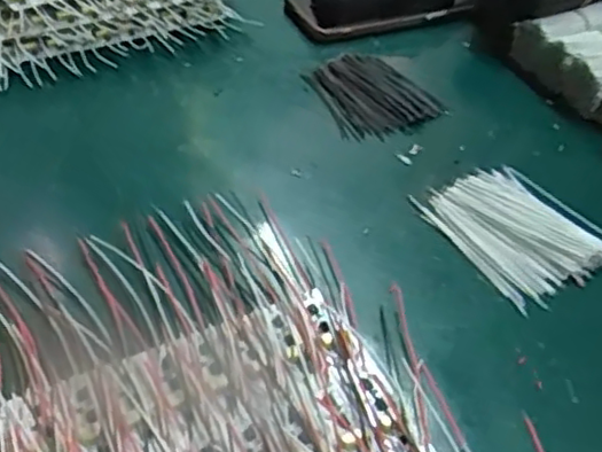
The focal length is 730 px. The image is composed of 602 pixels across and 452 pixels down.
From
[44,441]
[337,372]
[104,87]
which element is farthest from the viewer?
[104,87]

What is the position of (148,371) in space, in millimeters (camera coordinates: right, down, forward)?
(-65, 62, 310)

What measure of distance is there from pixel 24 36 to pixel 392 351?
355 mm

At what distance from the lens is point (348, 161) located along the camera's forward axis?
1.449 feet

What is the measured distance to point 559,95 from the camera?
0.485m

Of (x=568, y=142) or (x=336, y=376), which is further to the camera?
(x=568, y=142)

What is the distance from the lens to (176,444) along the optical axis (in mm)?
285

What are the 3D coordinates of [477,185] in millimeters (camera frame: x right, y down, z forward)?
(98, -23, 410)

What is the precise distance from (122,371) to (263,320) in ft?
0.218

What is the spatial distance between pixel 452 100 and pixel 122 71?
0.228 meters

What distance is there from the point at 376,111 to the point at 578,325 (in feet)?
0.632

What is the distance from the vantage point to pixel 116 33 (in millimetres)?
535

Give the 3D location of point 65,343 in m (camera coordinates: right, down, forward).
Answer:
(-0.104, 0.052, 0.319)

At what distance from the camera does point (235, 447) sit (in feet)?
0.938

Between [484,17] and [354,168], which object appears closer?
[354,168]

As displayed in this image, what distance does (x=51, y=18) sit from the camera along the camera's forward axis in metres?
0.512

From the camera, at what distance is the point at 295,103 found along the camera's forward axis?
0.495m

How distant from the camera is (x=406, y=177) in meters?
0.425

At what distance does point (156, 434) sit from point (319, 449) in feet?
0.212

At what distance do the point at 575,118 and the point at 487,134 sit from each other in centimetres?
6.0

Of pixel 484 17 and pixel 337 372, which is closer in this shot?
pixel 337 372

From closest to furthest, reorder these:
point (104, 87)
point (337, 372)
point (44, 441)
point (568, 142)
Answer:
point (44, 441)
point (337, 372)
point (568, 142)
point (104, 87)

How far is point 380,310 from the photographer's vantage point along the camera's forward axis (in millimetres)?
343
